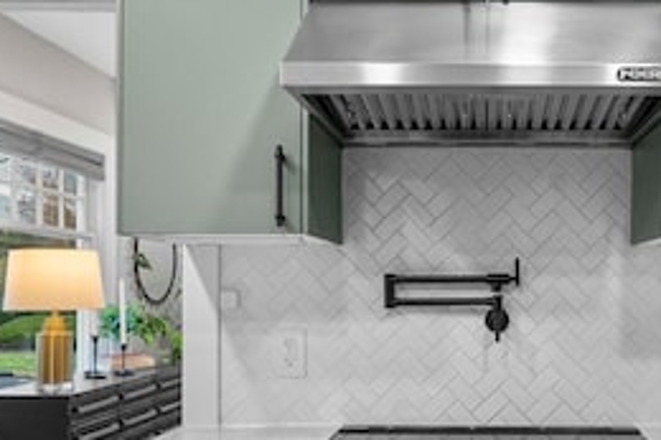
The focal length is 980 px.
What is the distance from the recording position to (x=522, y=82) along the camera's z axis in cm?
193

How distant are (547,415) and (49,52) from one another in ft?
11.9

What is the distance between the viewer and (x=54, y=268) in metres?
4.35

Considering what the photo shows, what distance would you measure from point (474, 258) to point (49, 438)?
2.17 metres

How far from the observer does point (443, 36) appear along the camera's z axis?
210 centimetres

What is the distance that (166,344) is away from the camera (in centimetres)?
608

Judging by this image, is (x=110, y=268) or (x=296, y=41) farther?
(x=110, y=268)

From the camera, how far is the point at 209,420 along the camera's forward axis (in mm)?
2614

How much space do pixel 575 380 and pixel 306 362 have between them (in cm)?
71

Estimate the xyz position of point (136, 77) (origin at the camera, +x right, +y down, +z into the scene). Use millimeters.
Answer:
(-423, -313, 2295)

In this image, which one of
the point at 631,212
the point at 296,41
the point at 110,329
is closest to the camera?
the point at 296,41

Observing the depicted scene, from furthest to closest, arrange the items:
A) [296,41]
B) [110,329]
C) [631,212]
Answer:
[110,329] → [631,212] → [296,41]

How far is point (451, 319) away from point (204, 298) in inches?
25.7

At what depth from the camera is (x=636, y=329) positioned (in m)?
2.47

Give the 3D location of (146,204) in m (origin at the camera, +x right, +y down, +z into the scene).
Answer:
(-0.40, -0.03, 2.27)

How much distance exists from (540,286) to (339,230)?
1.79 ft

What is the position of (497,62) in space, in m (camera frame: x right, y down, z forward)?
(0.34, -0.31, 1.96)

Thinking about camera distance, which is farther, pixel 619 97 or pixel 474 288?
pixel 474 288

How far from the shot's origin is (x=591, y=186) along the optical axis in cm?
252

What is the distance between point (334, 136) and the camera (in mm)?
2488

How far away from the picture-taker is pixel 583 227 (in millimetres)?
2514

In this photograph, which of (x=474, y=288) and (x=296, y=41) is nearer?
(x=296, y=41)

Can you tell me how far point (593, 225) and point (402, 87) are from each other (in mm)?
814
